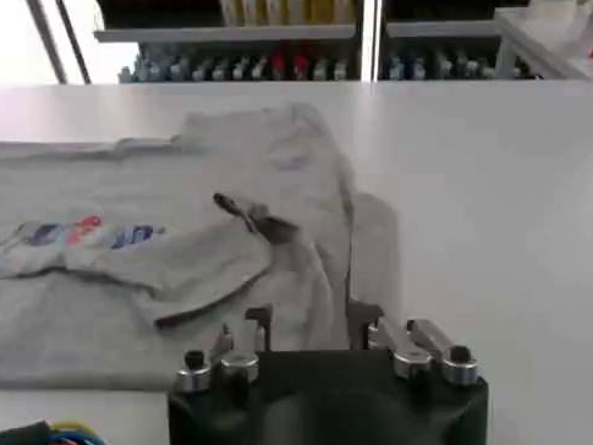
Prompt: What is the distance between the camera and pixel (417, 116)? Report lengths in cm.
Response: about 53.5 cm

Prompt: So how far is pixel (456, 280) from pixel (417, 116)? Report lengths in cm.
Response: about 29.6 cm

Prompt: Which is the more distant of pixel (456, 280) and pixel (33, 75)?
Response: pixel (33, 75)

